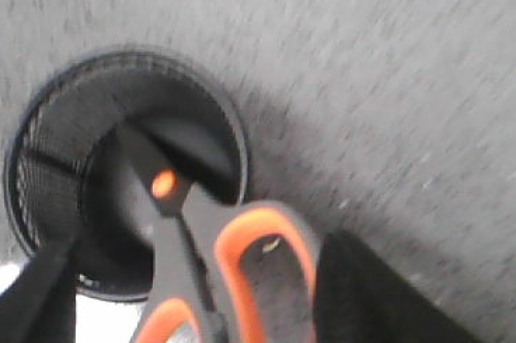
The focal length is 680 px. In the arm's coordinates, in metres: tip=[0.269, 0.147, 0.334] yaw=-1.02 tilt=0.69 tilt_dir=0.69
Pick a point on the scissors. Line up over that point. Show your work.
Scissors: at (199, 230)
Going straight down, the gripper lands at: (236, 301)
Error right in the image ≈ -0.013 m
Error up in the image ≈ 0.023 m
Image right, in the arm's axes = (cos(yaw), sin(yaw)) = (cos(-1.02), sin(-1.02)) = (0.523, -0.852)
Image up, in the arm's axes = (-sin(yaw), cos(yaw)) = (0.852, 0.523)
Move = error right × image right + error up × image up = -0.013 × (0.523, -0.852) + 0.023 × (0.852, 0.523) = (0.013, 0.023) m
Target = tip + move = (0.269, 0.147) + (0.013, 0.023) = (0.282, 0.170) m
Distance to move = √(0.013² + 0.023²) = 0.026 m
Lined up before the move (within 0.02 m)? 0.026 ≥ 0.02, so no
